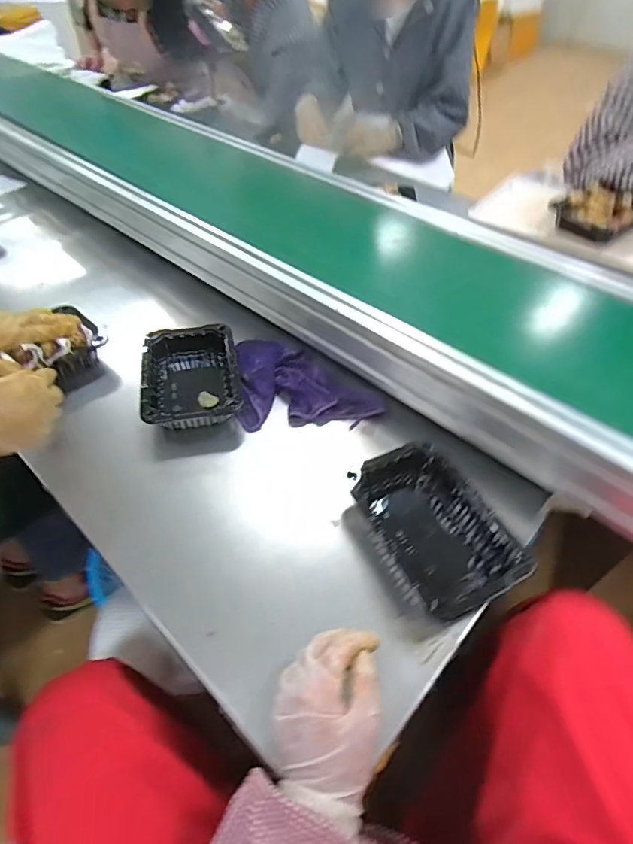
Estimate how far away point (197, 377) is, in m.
0.631
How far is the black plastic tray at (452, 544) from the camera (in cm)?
51.1
